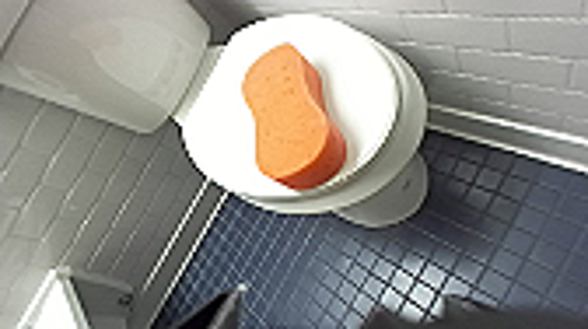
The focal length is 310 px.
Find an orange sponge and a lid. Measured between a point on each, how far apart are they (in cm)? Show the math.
Orange sponge: pixel (302, 148), depth ≈ 39.1 cm
Lid: pixel (358, 89), depth ≈ 45.2 cm
Difference in the image plane ≈ 12.6 cm
Depth difference = 45.2 − 39.1 = 6.1 cm
Straight-line distance = √(difference in the image plane² + depth difference²) = √(12.6² + 6.1²) = 14.0 cm
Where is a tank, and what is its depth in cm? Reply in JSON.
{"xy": [103, 54], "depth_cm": 64.2}
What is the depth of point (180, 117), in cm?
79.9
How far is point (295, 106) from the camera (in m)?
0.423
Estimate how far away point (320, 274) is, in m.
0.861
